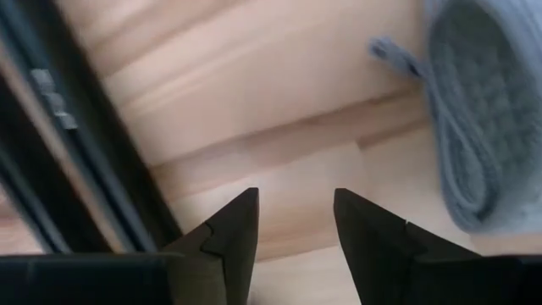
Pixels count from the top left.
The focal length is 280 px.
<question>Determine whether the dark frame rail at (51,161) is within 11 centimeters of the end-effector fingertips. (Y/N)</question>
<answer>N</answer>
